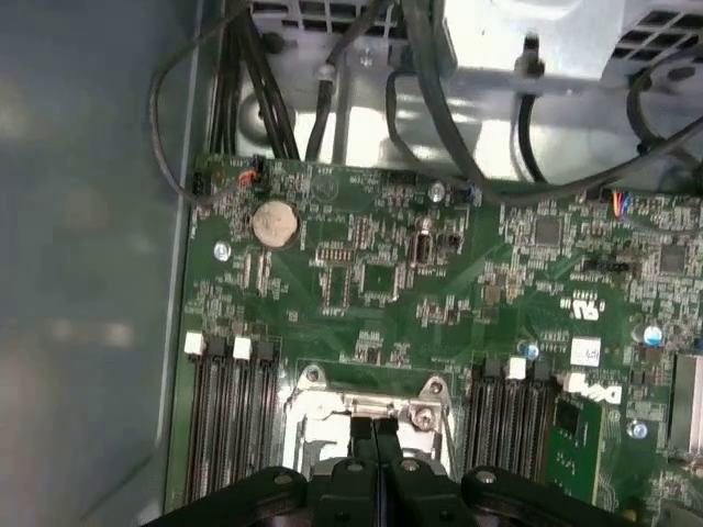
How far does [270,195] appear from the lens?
0.651ft

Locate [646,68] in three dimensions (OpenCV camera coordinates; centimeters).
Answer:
(14.3, -9.6, 20.7)

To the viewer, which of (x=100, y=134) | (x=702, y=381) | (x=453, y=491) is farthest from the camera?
(x=702, y=381)

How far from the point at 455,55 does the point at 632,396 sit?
0.566 ft

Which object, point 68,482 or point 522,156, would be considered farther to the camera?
point 522,156

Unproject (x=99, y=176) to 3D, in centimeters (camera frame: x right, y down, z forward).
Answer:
(-7.4, -2.7, 12.9)

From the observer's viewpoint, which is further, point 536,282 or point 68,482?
point 536,282

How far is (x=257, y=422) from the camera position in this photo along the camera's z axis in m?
0.20

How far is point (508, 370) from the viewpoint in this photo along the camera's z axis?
0.18 meters

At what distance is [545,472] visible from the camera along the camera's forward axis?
187 mm

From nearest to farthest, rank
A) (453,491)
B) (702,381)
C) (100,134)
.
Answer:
(453,491) < (100,134) < (702,381)

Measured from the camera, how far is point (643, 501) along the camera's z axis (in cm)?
19.5

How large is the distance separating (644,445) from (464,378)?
87 mm

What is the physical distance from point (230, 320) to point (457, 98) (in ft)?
0.50

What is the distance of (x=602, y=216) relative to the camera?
197 mm

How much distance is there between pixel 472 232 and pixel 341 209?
61 mm

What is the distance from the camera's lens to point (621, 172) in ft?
0.61

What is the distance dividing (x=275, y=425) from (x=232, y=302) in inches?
2.31

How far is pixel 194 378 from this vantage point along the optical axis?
193mm

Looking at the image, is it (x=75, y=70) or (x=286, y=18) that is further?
(x=286, y=18)

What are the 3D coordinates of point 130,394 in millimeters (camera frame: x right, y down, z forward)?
(-83, 48, 164)

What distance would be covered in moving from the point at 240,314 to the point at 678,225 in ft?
0.67

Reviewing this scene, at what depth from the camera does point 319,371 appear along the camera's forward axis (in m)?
0.20
